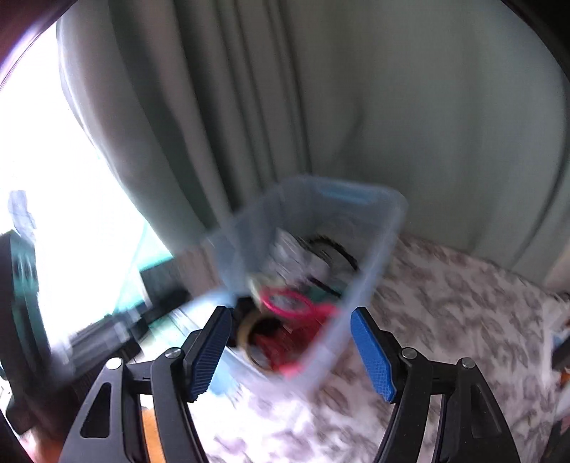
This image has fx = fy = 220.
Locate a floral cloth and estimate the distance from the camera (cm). (445, 302), 26.8 centimetres
